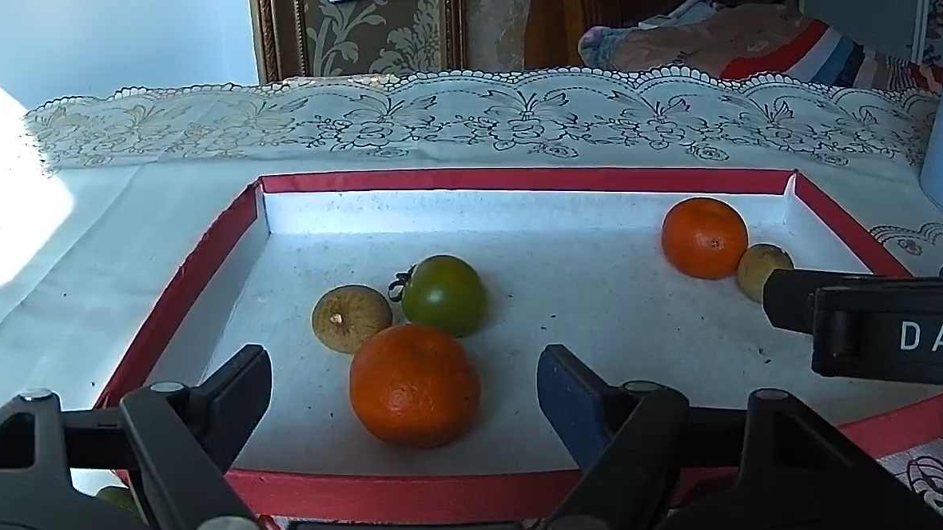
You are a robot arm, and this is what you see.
The tray at pixel (564, 248) sits, compared with the orange at pixel (413, 381), to the right in the photo.
Considering only the image's vertical axis, the way the orange at pixel (413, 381) lies from the tray at pixel (564, 248) is down.
toward the orange at pixel (413, 381), the camera-relative depth direction for the tray at pixel (564, 248): closer
Vertical direction of the green tomato at pixel (444, 295) from the orange at pixel (413, 381) in the frame: up
